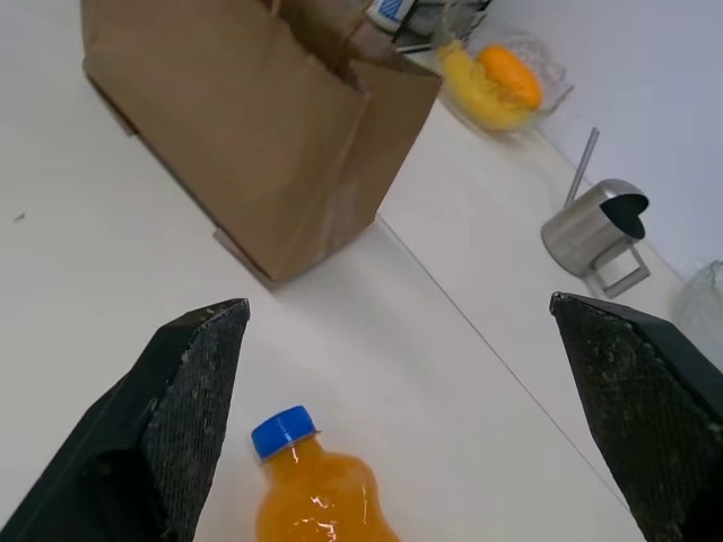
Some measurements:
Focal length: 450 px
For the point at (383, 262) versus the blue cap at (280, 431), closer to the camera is the blue cap at (280, 431).
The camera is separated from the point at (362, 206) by 0.29 m.
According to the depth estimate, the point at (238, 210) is 0.27 m from the camera.
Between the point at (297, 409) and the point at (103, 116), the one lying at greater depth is the point at (103, 116).
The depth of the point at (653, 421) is 0.07 m.
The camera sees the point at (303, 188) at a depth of 0.23 m.
